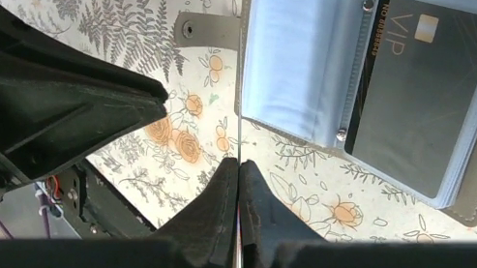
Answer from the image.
The estimated length of the dark card @ (430,43) is 8 cm.
The nearer to the camera, of the grey folding card holder @ (202,29) and the dark card @ (430,43), is the dark card.
Going straight from the grey folding card holder @ (202,29) to the dark card @ (430,43) covers 13 cm.
Side to side, the width of the dark card @ (430,43) is about 5 cm.
